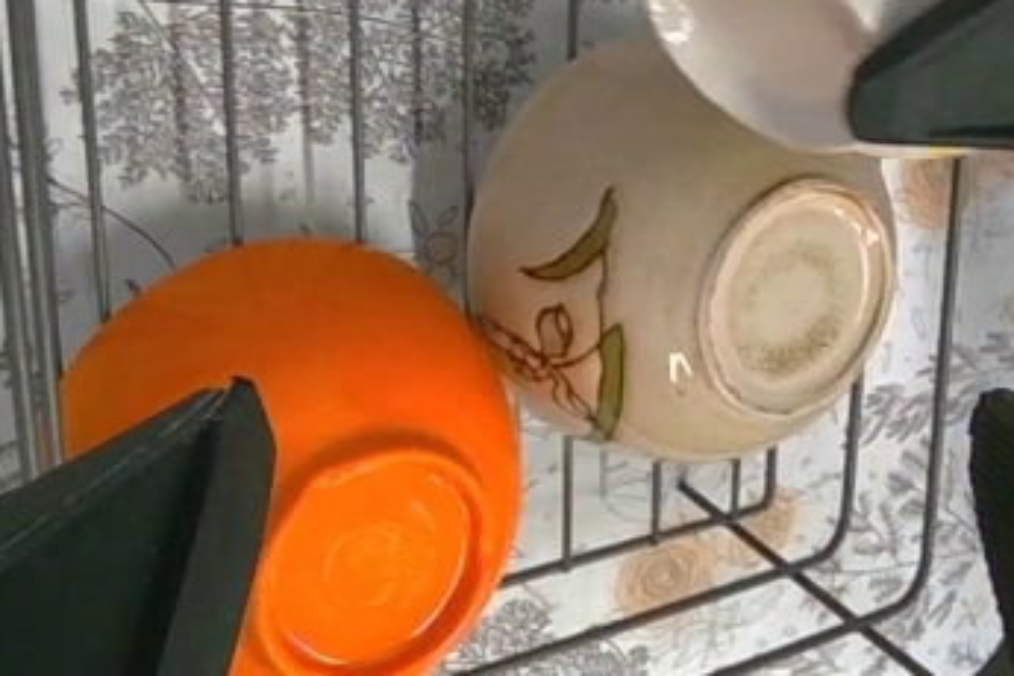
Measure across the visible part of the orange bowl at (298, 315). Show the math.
Actual span ≈ 10.1 cm
Edge pixels: (197, 263), (431, 667)
Apparent span = sqrt((431 - 197)^2 + (667 - 263)^2) = 467 px
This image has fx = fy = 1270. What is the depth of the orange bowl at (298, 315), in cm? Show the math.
Depth = focal length * actual span / apparent span = 1270 * 10.1 / 467 = 27.5 cm
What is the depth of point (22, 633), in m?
0.089
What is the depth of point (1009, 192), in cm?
47.8
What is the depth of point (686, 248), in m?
0.288
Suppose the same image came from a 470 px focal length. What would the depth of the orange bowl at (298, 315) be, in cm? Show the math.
Depth = focal length * actual span / apparent span = 470 * 10.1 / 467 = 10.2 cm
